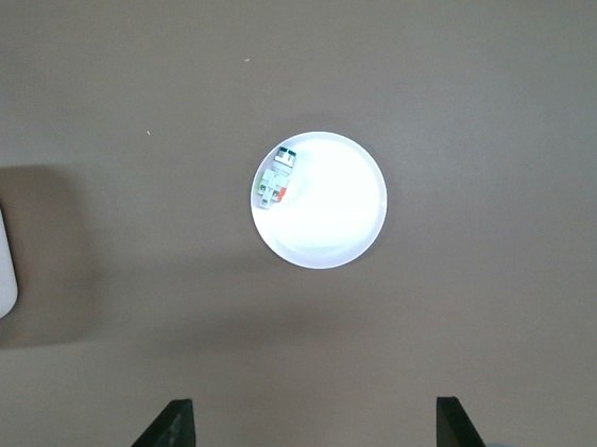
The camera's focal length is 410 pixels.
(1) Is the plate at (334, 218) less than 22 centimetres away from the gripper tips or not?
Solution: no
